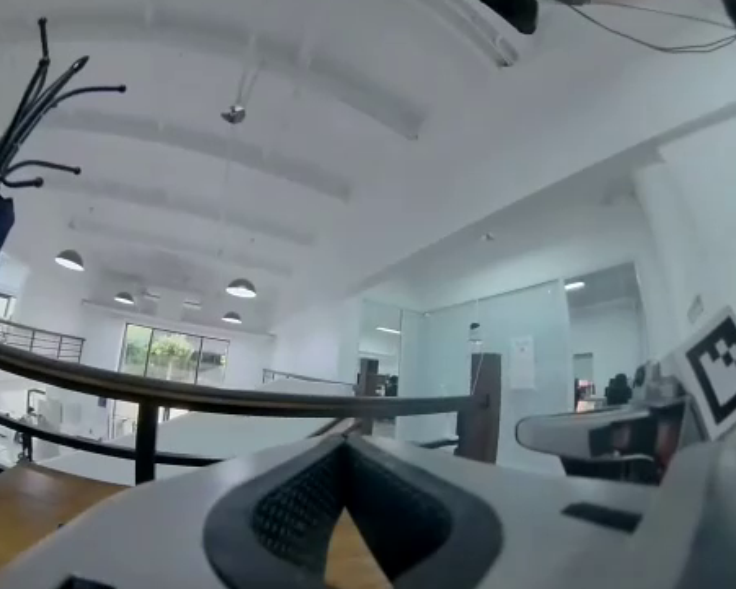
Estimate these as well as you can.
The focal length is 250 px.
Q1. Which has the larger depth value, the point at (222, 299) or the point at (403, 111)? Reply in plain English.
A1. The point at (222, 299) is deeper.

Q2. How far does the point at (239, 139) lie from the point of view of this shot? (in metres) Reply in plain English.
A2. Depth: 2.61 meters.

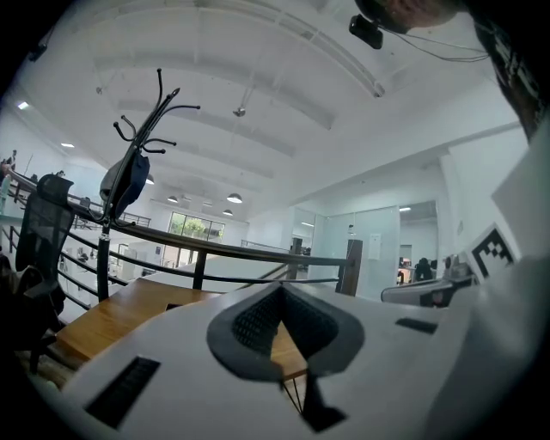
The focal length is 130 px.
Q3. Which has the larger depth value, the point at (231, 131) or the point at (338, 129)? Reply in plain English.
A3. The point at (231, 131) is deeper.

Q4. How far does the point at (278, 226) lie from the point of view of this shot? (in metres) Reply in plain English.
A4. Depth: 3.93 meters.

